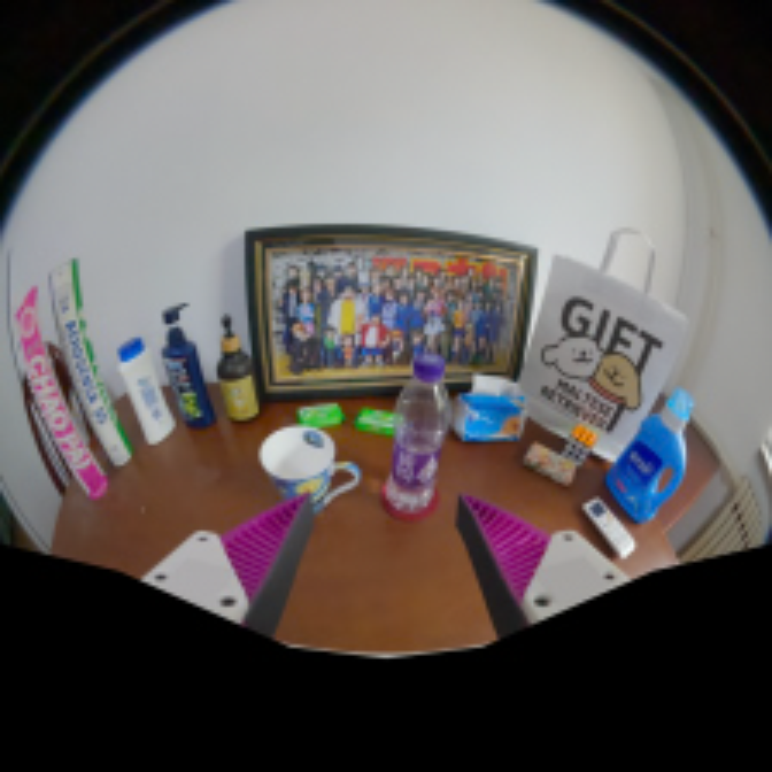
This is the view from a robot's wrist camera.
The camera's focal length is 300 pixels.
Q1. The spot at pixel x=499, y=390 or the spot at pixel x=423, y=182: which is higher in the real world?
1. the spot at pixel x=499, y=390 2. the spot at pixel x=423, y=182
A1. 2. the spot at pixel x=423, y=182

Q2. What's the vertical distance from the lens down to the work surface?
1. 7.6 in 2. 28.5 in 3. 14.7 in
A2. 3. 14.7 in

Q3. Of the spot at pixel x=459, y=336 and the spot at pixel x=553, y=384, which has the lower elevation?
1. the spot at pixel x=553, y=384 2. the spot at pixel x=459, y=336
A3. 1. the spot at pixel x=553, y=384

